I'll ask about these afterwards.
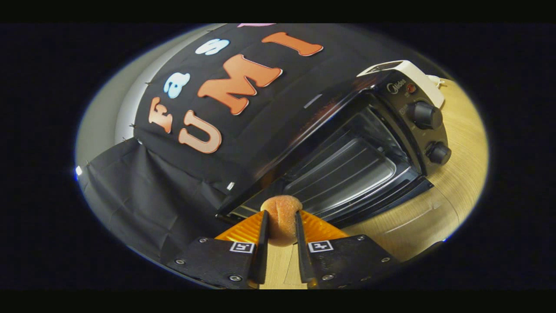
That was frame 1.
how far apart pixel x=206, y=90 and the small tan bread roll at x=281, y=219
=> around 697 mm
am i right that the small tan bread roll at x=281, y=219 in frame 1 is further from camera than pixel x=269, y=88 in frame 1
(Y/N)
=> N
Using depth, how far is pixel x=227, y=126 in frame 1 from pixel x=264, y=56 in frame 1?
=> around 423 mm
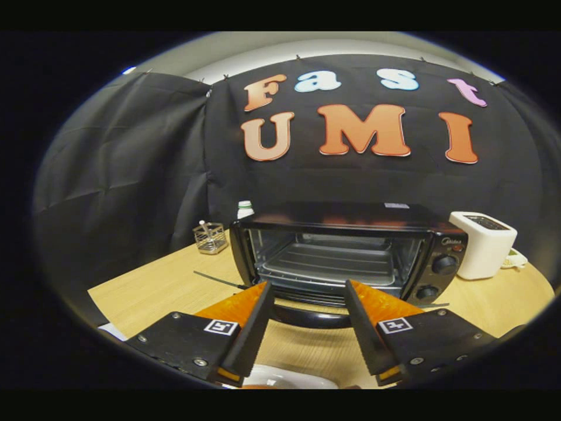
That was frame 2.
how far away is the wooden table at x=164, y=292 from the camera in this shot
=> around 381 mm
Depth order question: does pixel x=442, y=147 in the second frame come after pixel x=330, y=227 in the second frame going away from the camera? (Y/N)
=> Y
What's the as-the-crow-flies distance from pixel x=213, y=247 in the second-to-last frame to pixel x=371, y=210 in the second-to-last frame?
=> around 222 mm
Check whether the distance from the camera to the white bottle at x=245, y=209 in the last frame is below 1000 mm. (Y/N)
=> Y
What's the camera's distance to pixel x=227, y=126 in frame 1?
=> around 653 mm
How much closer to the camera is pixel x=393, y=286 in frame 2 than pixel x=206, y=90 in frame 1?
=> 259 mm
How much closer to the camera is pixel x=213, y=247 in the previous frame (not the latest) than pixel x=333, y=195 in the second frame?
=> 700 mm
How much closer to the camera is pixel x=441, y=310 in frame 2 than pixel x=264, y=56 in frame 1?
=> 365 mm
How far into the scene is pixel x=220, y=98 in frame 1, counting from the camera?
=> around 551 mm
